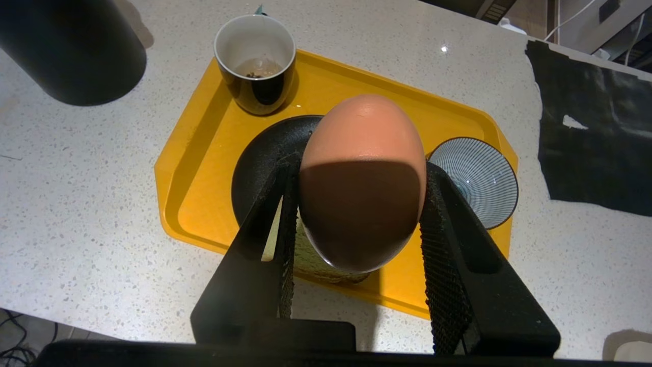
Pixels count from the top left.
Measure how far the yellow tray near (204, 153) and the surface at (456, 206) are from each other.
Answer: 364 mm
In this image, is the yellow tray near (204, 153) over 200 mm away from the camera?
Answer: yes
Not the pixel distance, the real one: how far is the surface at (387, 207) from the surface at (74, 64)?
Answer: 415 mm
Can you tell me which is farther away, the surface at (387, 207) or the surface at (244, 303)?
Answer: the surface at (387, 207)
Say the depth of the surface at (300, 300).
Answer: 357 mm
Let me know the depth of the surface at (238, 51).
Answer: 386 mm
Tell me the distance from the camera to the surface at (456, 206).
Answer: 98 mm
